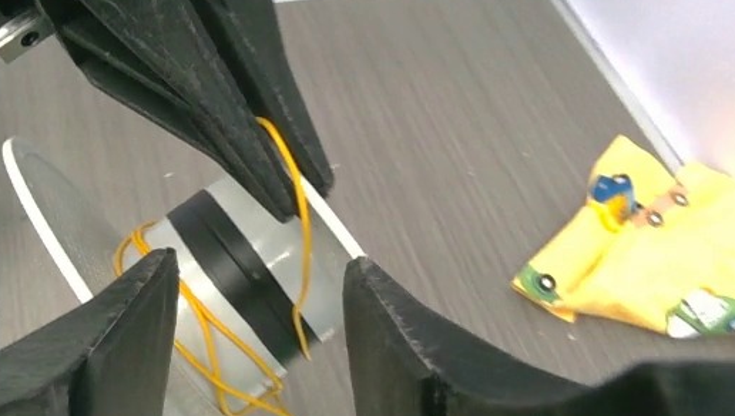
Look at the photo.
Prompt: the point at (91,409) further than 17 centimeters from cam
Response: No

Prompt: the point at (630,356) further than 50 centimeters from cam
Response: Yes

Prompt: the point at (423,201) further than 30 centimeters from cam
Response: Yes

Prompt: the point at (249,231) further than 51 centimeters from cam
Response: No

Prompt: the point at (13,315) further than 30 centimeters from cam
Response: Yes

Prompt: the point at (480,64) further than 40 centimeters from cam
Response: Yes

